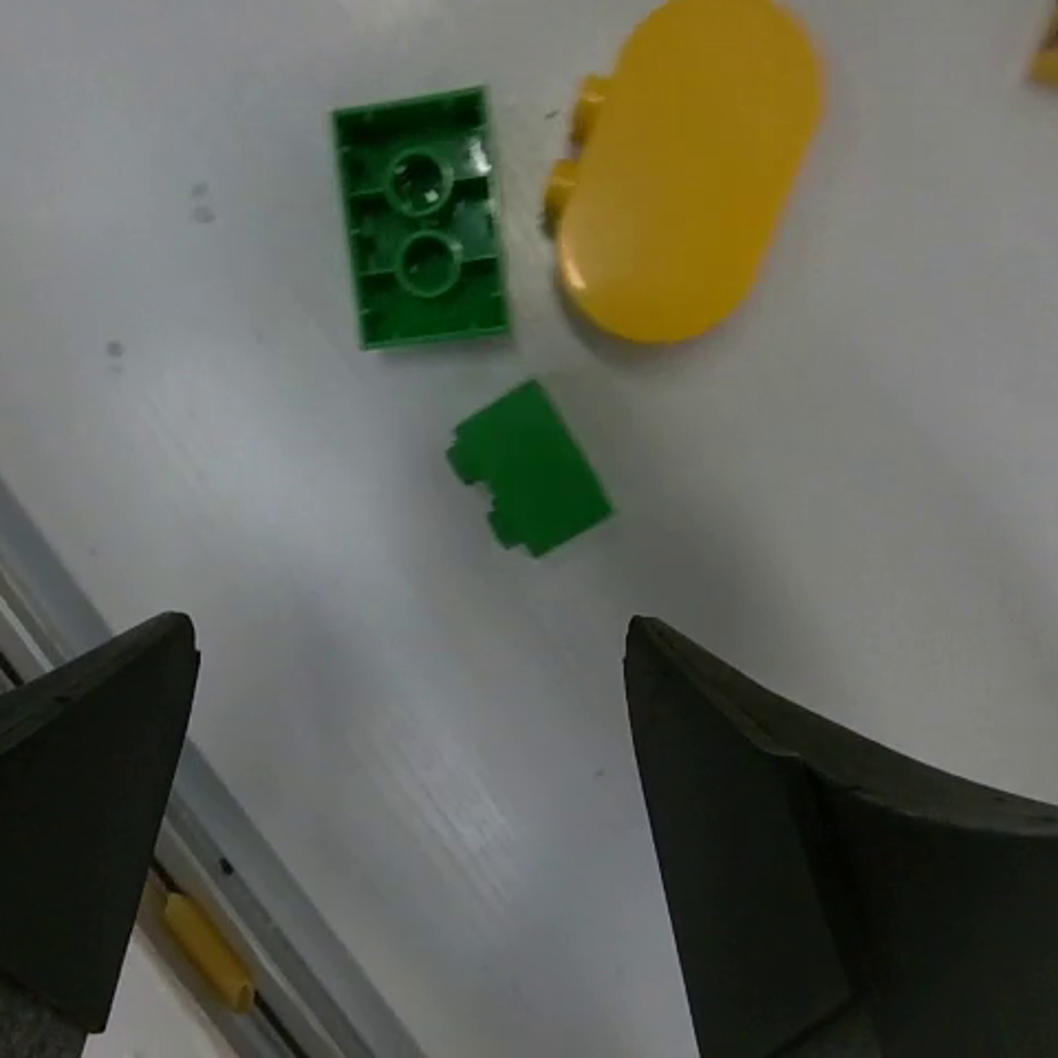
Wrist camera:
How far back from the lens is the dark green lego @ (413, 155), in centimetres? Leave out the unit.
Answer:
17.0
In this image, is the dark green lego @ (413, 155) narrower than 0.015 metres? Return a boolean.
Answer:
False
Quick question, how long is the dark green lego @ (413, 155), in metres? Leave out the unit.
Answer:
0.046
